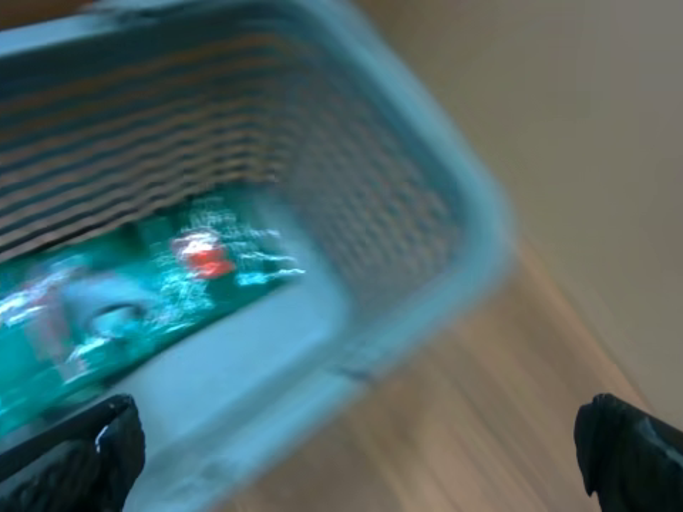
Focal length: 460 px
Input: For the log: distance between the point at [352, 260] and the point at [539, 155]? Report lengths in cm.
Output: Around 31.6 cm.
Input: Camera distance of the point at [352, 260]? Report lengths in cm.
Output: Around 50.3 cm.
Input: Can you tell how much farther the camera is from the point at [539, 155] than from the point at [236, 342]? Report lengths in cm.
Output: Around 12.3 cm.
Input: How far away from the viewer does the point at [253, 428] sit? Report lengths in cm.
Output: Around 25.4 cm.
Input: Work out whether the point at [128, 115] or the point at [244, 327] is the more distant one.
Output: The point at [244, 327].
